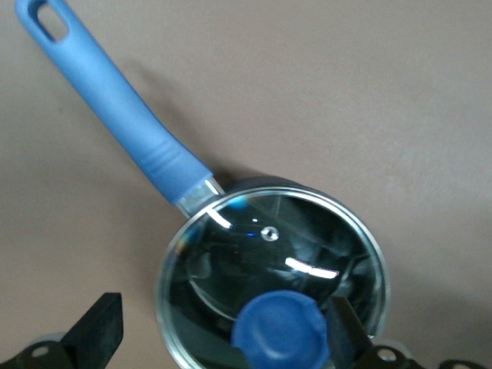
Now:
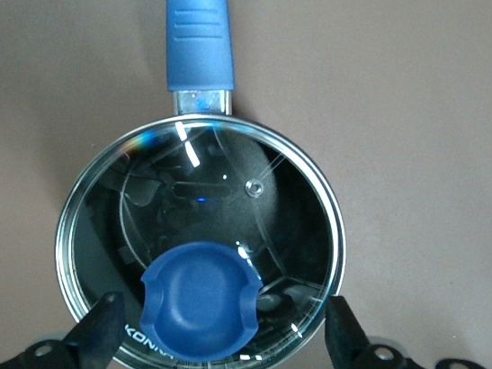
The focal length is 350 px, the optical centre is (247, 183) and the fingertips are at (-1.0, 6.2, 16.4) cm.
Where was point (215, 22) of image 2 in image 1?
[169, 147]
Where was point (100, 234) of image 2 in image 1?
[196, 320]
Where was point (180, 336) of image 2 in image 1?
[284, 365]
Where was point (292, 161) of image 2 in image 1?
[287, 194]
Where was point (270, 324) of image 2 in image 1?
[356, 304]
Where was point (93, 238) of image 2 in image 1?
[194, 327]
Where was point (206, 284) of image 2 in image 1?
[278, 321]
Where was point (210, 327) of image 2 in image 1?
[300, 347]
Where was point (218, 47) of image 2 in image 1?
[183, 160]
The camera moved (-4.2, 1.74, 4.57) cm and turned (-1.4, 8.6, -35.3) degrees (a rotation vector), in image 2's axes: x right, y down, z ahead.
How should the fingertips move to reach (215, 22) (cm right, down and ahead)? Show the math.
Same point in image 1: (169, 147)
Lens distortion: small
Corrected for the turn = (169, 147) rotated by (1.4, -8.6, 35.3) degrees = (155, 81)
Shift in x = 155 - 215 = -60 px
Pixels from centre = 155 - 247 = -92 px
Depth = (focal length * move right - pixels from centre * move ahead) / shift = (350 * (-4.2) - (-92) * 4.57) / (-60) = (-1470 - (-420.44)) / (-60) = -1049.56 / (-60) = 17.5 cm
Right of the camera = (x - centre x) * depth / focal length = (215 - 247) * 17.5 / 350 = -1.6 cm
Down from the camera = (y - centre y) * depth / focal length = (22 - 183) * 17.5 / 350 = -8.1 cm
Offset = (right, down, depth) - fingertips = (-1.6, -8.1, 17.5) - (-1.0, 6.2, 16.4) = (-0.6, -14.3, 1.1) cm
Is that point where the fingertips would close? no
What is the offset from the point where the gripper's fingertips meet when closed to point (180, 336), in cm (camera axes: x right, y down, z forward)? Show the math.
Same point in image 1: (284, 365)
Lens distortion: small
Corrected for the turn = (284, 365) rotated by (1.4, -8.6, 35.3) degrees = (124, 330)
Shift in x = 124 - 180 = -56 px
Pixels from centre = 124 - 247 = -123 px
Depth = (focal length * move right - pixels from centre * move ahead) / shift = (350 * (-4.2) - (-123) * 4.57) / (-56) = (-1470 - (-562.11)) / (-56) = -907.89 / (-56) = 16.2 cm
Right of the camera = (x - centre x) * depth / focal length = (180 - 247) * 16.2 / 350 = -3.1 cm
Down from the camera = (y - centre y) * depth / focal length = (336 - 183) * 16.2 / 350 = 7.1 cm
Offset = (right, down, depth) - fingertips = (-3.1, 7.1, 16.2) - (-1.0, 6.2, 16.4) = (-2.1, 0.9, -0.2) cm
Is that point where the fingertips would close? maybe
